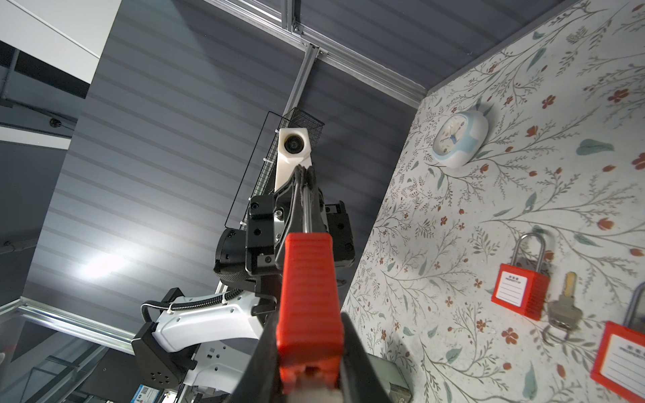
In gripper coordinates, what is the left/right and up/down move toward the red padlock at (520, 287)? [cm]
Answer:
Go 22.9 centimetres right and 10.4 centimetres down.
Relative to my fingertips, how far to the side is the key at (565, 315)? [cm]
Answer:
Close to 24.5 centimetres right.
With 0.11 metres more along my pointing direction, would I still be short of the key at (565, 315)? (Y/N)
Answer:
N
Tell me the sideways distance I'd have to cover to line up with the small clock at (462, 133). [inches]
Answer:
Estimate: 10.7 inches right.
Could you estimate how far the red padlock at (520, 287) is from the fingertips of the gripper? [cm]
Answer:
The red padlock at (520, 287) is 27.5 centimetres away.
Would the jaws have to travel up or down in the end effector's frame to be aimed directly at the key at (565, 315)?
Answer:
Move down.
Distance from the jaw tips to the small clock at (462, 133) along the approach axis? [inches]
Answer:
Still 13.4 inches.
